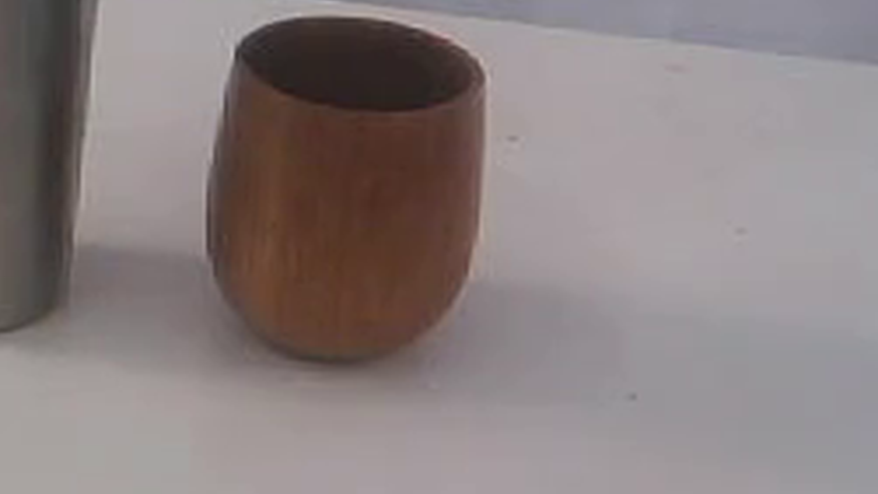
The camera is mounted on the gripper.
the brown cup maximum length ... 10cm
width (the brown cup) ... 7cm
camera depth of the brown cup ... 44cm
